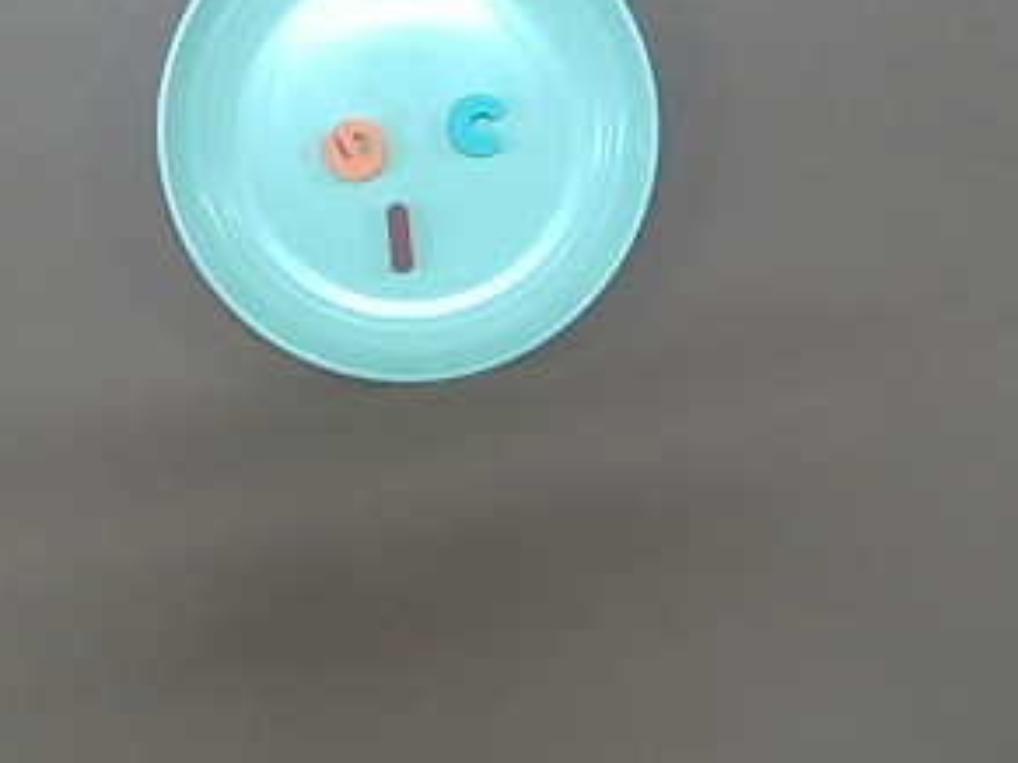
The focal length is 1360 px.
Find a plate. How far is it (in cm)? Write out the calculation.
Location: (407, 117)
Endpoints: (159, 129), (655, 129)
Size in pixels = 655 - 159 = 496 px
Actual size ~ 19.6 cm
Distance = focal length * actual size / size in pixels = 1360 * 19.6 / 496 = 53.7 cm
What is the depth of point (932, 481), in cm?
58.3
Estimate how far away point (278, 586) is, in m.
0.589
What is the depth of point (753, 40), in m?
0.553
